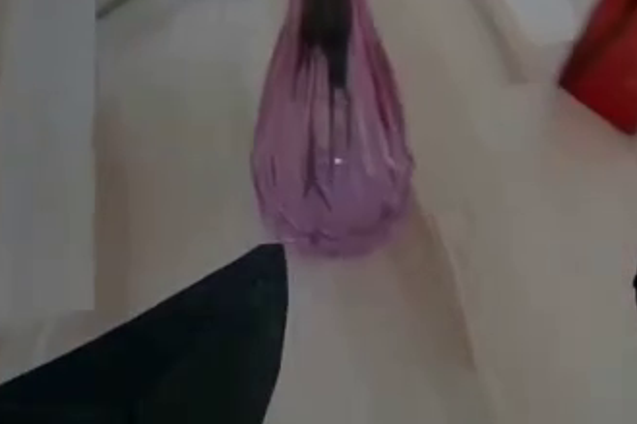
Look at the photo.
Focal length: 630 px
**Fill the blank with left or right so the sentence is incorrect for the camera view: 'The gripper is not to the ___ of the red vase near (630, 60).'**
left

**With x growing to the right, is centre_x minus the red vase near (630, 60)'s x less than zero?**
yes

